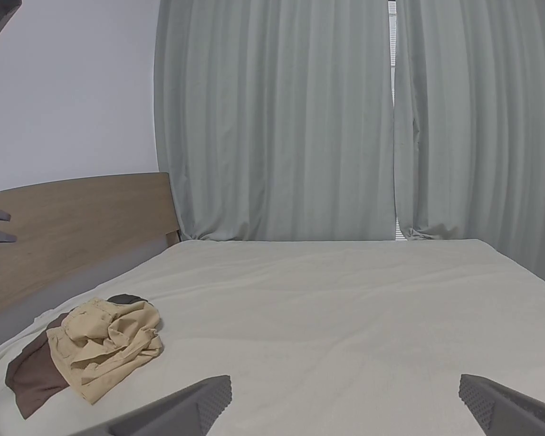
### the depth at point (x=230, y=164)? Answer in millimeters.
It's roughly 1584 millimeters from the lens.

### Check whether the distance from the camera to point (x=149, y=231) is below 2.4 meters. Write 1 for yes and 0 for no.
1

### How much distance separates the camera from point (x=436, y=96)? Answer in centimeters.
It's 107.6 centimeters away.

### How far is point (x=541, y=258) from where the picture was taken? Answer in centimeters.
94.6 centimeters from the camera.

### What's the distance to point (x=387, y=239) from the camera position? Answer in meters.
About 1.347 meters from the camera.

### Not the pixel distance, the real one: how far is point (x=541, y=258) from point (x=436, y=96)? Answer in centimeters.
roughly 124.5 centimeters

